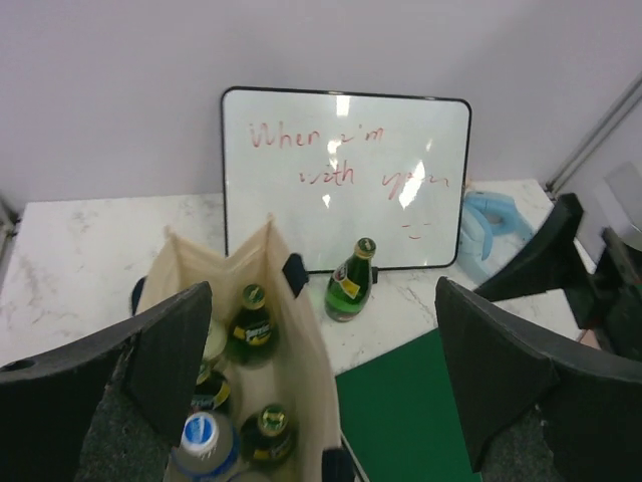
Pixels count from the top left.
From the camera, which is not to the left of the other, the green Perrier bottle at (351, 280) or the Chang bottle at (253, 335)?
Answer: the green Perrier bottle
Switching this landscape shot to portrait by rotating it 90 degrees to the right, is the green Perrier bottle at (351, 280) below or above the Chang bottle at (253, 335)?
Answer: below
